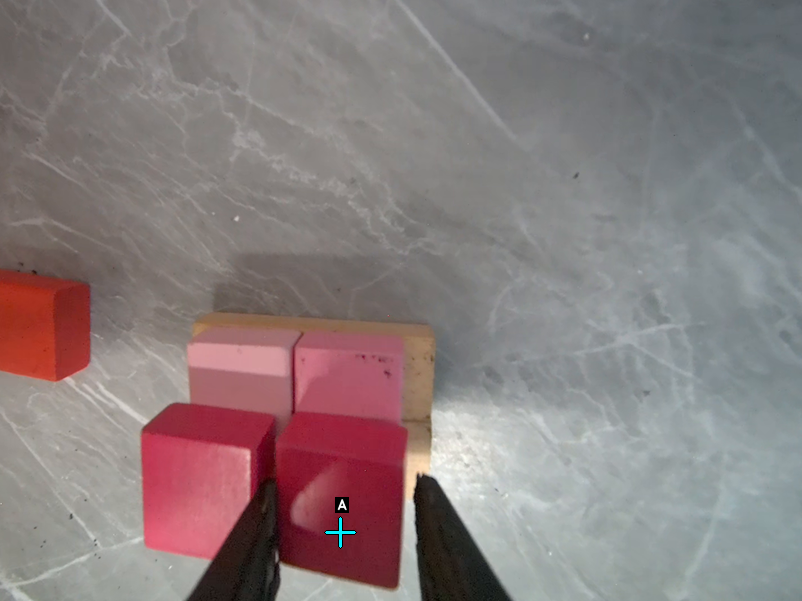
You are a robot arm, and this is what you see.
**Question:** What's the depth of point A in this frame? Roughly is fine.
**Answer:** 9cm.

